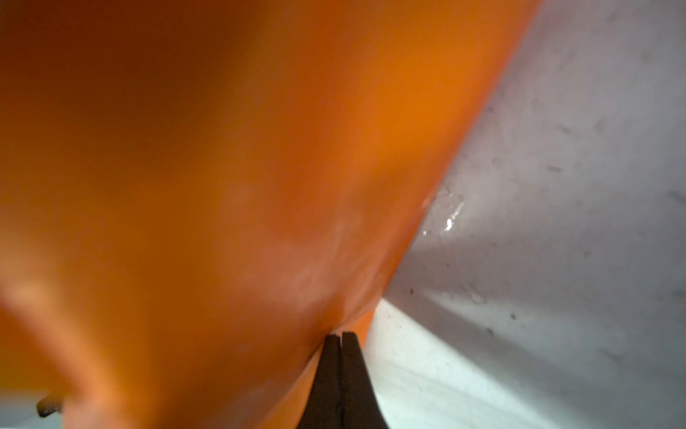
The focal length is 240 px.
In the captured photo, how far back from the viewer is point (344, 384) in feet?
0.226

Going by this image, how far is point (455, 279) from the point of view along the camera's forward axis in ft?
0.274

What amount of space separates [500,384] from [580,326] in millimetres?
36

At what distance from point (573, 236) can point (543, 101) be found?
31mm

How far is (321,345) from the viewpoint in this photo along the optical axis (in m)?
0.093

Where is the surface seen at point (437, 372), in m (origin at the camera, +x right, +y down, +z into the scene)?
(0.042, 0.064, 0.102)

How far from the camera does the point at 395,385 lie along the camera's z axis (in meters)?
0.123

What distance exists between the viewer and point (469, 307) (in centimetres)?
8.3

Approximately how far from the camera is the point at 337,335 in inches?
3.57

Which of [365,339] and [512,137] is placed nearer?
[512,137]

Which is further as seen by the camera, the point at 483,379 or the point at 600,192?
the point at 483,379

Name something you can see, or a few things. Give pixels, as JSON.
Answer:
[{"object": "paper", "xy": [223, 185]}]

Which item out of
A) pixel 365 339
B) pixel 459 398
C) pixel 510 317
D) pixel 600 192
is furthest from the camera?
pixel 365 339

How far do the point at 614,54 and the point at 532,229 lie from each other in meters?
0.037

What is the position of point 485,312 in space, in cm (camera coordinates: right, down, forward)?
(4.9, 3.2, 8.0)

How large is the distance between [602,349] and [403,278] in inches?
2.21

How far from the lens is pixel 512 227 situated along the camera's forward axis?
0.221 feet

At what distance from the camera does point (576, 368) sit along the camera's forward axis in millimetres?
67
